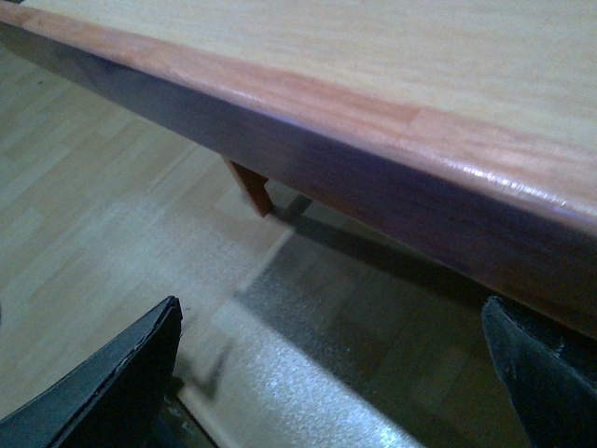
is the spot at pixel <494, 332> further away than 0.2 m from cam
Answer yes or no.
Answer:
No.
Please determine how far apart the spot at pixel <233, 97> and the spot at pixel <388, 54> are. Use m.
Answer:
I'd say 0.064 m.
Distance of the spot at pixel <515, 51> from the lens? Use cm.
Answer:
I'd say 12.5 cm.
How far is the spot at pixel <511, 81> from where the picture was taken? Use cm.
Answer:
Depth: 11.8 cm.
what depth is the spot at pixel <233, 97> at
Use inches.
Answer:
About 4.9 in from the camera.
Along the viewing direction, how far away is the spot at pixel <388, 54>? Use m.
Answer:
The camera is 0.143 m from the spot at pixel <388, 54>.
